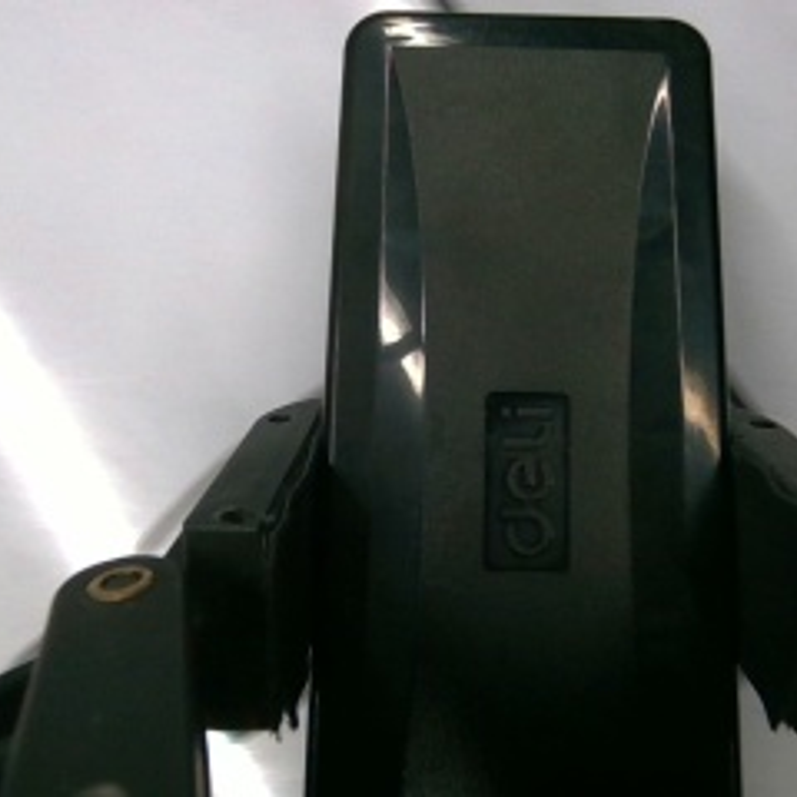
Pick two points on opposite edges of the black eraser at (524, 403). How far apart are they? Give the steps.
Real size ≈ 4.2 cm
Endpoints: (330, 403), (718, 403)
Apparent size = 718 - 330 = 388 px
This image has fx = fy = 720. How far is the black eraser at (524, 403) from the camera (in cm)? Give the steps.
Distance = focal length × real size / apparent size = 720 × 4.2 / 388 = 7.8 cm
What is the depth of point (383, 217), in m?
0.081
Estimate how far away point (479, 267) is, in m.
0.080
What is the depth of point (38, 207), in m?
0.125
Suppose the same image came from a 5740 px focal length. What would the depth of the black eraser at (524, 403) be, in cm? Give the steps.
Distance = focal length × real size / apparent size = 5740 × 4.2 / 388 = 62.1 cm
